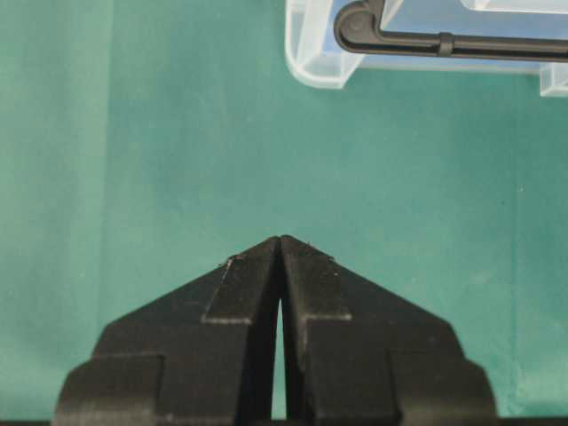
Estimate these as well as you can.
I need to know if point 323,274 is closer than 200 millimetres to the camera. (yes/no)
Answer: yes
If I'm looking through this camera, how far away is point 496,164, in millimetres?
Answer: I'd say 342 millimetres.
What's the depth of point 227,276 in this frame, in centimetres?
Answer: Somewhere near 10.7 centimetres.
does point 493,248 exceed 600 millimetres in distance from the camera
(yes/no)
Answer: no
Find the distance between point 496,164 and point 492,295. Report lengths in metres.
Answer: The distance is about 0.078 metres.
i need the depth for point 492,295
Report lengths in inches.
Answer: Approximately 13.4 inches.
